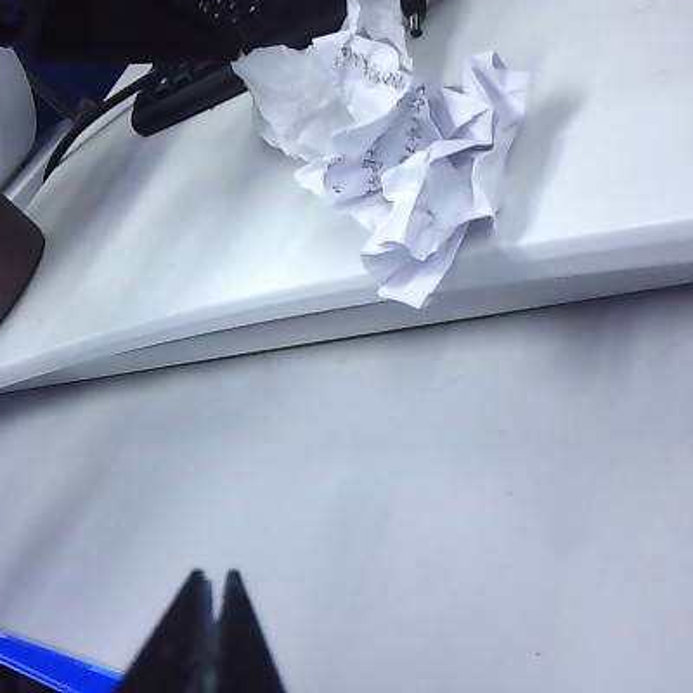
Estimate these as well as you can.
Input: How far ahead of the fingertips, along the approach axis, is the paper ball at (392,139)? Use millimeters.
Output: 181 mm
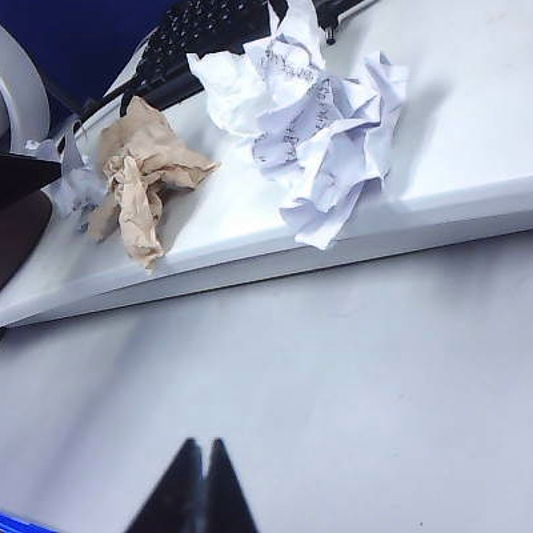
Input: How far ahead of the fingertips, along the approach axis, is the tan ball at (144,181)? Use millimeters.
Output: 246 mm
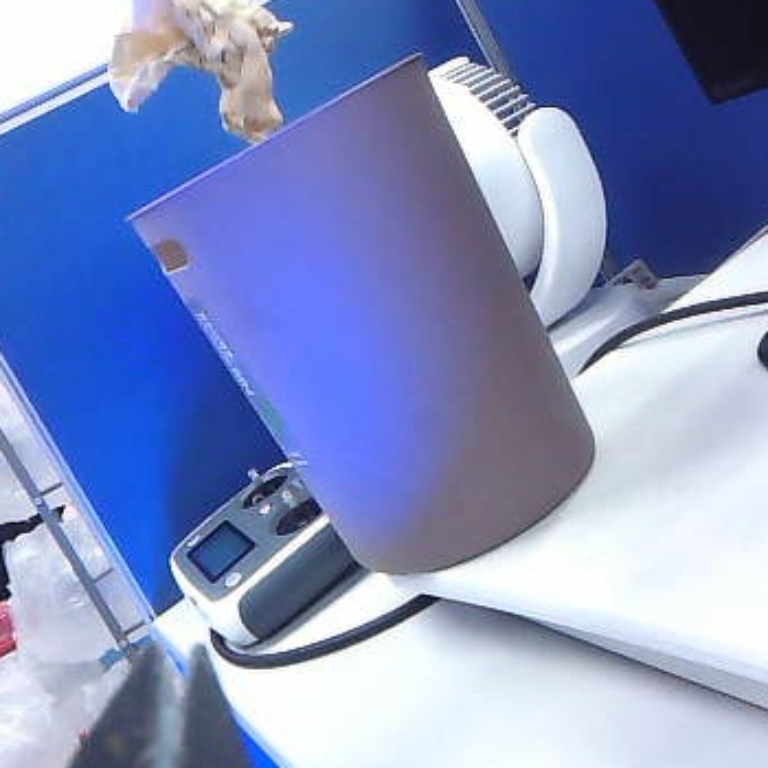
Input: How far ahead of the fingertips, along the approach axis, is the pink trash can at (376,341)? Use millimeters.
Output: 364 mm
